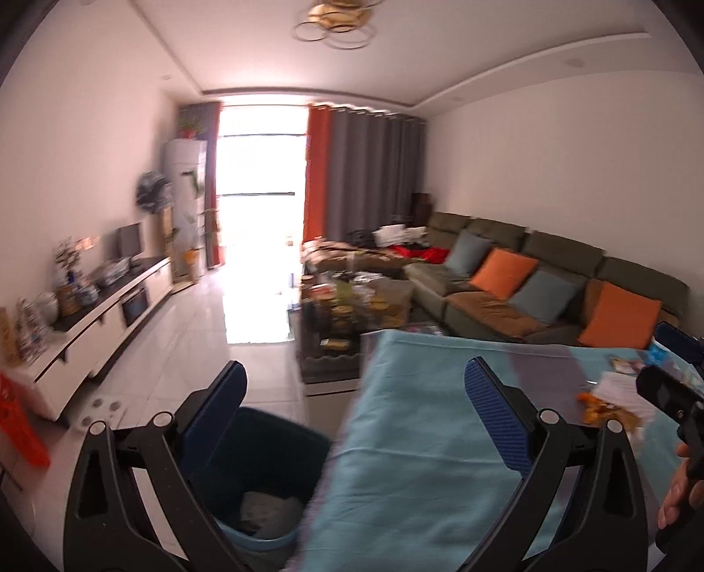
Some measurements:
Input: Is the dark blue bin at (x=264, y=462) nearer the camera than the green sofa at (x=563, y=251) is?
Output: Yes.
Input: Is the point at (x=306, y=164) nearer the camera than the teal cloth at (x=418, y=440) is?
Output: No.
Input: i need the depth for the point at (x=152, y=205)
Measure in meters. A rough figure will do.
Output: 2.19m.
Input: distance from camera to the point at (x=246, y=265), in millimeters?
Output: 3558mm.
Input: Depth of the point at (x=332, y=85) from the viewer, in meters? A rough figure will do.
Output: 2.64m.
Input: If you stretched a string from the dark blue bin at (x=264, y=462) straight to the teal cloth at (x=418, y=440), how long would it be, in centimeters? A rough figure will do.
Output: 25cm.
